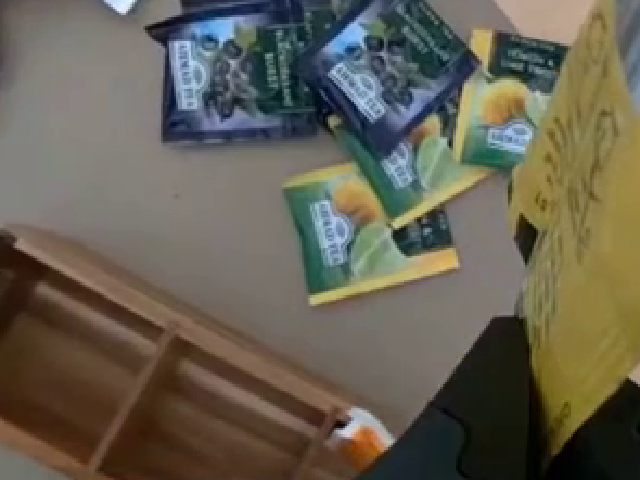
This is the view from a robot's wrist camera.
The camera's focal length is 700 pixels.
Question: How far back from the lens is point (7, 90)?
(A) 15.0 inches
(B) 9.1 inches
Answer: (A) 15.0 inches

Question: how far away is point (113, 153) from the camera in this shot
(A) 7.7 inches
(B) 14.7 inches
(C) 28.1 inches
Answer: (B) 14.7 inches

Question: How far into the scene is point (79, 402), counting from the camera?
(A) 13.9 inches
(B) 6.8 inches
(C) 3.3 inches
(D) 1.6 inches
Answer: (A) 13.9 inches

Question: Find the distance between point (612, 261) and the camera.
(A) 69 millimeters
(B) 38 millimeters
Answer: (A) 69 millimeters

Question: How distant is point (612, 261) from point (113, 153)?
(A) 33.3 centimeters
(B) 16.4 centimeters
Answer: (A) 33.3 centimeters

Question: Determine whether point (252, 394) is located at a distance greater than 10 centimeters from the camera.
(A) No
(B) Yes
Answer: (B) Yes

